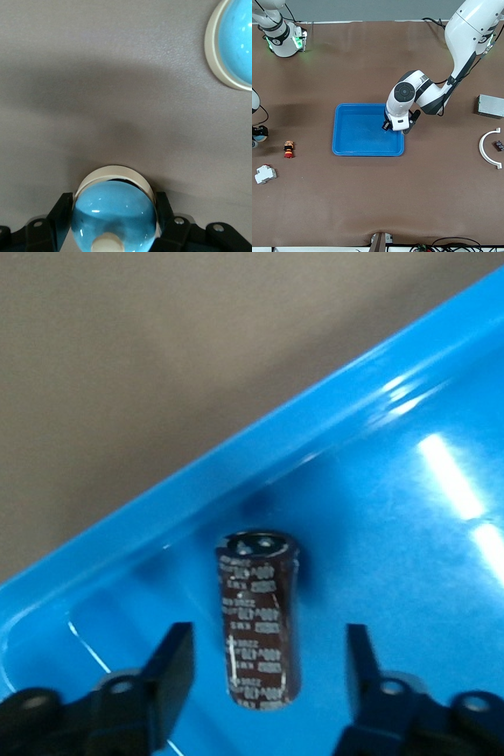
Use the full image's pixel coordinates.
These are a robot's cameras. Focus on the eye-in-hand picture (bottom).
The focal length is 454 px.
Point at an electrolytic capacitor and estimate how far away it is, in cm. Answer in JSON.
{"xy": [258, 603], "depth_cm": 15.1}
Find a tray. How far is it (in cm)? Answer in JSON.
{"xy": [305, 429], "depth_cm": 13.1}
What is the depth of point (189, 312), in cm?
15.5
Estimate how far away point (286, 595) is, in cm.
15.6
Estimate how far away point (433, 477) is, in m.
0.165
